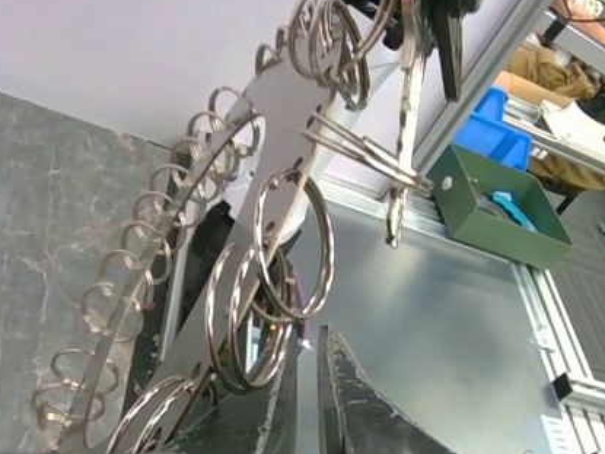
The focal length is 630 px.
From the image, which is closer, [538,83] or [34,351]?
[34,351]

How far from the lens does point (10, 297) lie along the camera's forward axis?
562mm

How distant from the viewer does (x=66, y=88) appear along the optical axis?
79.4 cm

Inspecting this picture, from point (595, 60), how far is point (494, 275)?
331 millimetres

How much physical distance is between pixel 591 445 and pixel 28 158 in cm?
73.9

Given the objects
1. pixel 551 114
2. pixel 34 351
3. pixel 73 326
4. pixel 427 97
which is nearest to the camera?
pixel 34 351

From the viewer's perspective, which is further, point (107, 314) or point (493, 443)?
point (493, 443)

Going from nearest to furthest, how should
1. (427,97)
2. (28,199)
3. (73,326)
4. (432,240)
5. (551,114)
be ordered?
(73,326) < (28,199) < (427,97) < (432,240) < (551,114)

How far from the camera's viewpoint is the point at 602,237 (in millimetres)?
3198

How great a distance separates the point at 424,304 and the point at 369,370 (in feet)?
0.529

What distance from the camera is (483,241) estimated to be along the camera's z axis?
94.7 centimetres

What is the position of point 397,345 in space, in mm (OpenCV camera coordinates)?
(112, 139, 732)

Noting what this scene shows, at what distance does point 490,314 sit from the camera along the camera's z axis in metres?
0.858

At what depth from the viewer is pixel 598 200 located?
3.511m

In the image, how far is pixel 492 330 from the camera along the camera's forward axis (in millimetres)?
831

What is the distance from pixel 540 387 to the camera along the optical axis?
78.8cm

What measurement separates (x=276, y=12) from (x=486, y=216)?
0.416m

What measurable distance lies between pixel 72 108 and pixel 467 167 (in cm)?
62.7

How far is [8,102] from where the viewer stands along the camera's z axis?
2.448 feet

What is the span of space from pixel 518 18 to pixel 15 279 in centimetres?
62.1

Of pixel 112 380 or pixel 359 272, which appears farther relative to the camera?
pixel 359 272

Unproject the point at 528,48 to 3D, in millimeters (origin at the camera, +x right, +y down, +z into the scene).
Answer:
(531, -417, 1489)

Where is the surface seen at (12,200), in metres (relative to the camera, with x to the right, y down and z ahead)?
(-0.292, -0.026, 0.642)
